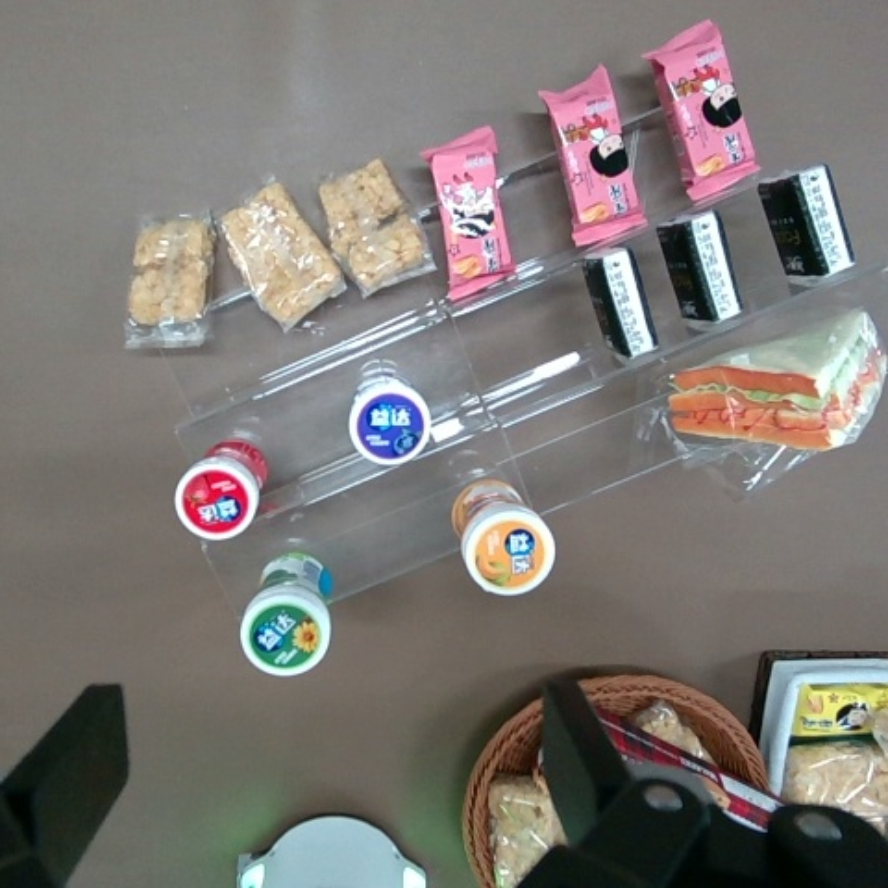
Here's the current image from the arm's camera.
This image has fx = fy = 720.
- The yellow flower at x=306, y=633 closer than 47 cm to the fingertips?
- yep
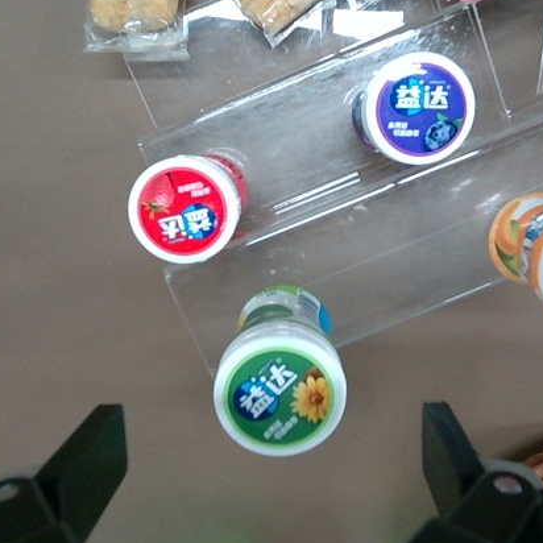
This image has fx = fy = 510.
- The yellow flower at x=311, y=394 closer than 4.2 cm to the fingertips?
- nope
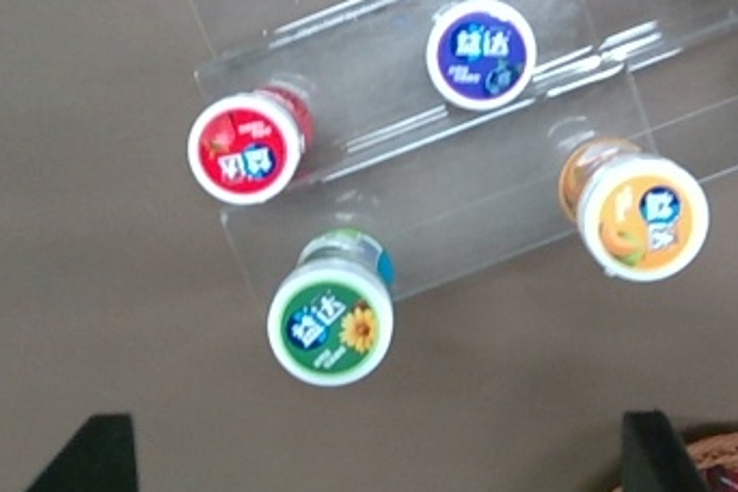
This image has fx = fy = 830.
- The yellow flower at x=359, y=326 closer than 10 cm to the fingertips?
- nope
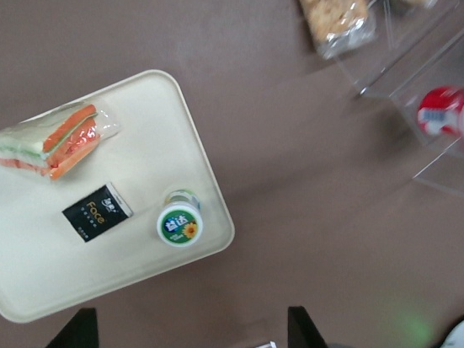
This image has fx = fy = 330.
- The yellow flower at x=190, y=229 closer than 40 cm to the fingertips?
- yep
